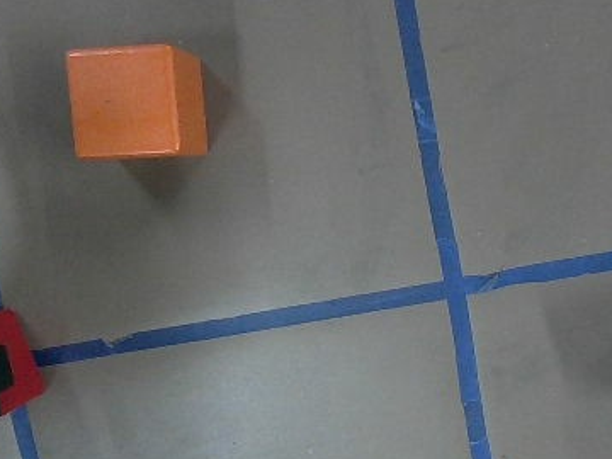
pixel 310,107 distance from viewpoint (cm) ... 41.0
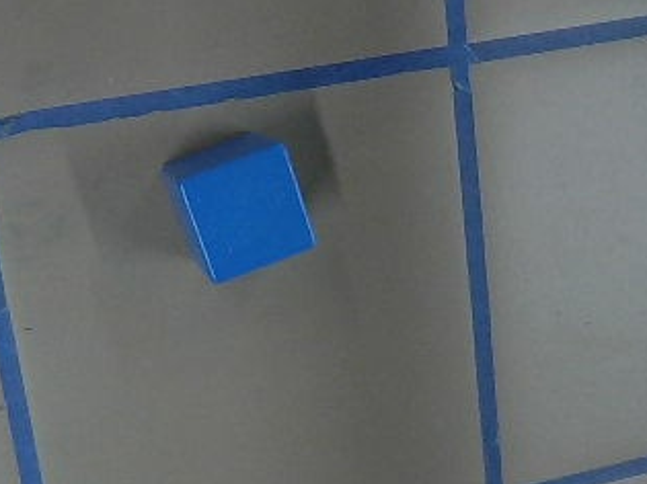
pixel 641,392 distance from viewpoint (cm) ... 54.5
